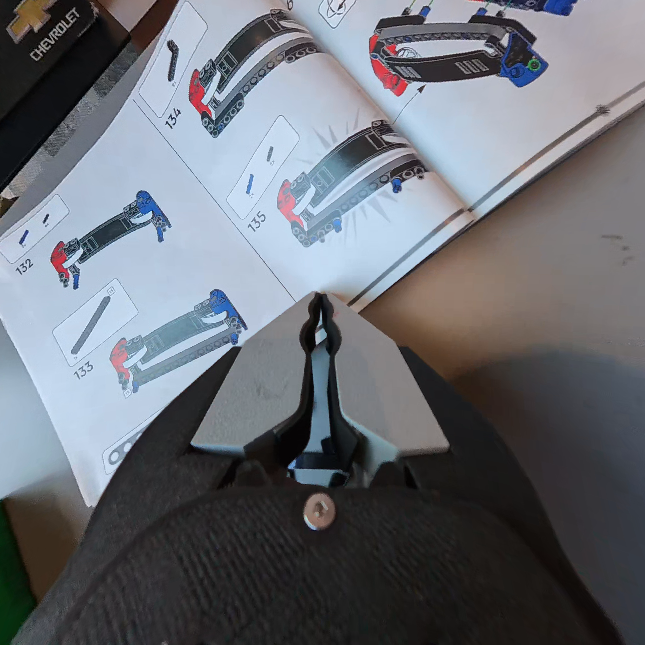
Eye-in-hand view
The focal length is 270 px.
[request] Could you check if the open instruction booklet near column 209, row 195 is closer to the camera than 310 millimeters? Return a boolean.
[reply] True
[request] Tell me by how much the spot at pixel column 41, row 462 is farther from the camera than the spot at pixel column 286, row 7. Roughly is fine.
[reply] 37 millimeters.
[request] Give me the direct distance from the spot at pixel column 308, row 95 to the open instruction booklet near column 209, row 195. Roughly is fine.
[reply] 74 millimeters.
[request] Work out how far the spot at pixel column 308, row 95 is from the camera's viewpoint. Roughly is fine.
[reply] 131 millimeters.
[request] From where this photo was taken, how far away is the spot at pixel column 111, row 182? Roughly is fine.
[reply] 174 millimeters.
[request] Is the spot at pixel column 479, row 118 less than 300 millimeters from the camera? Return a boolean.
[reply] True
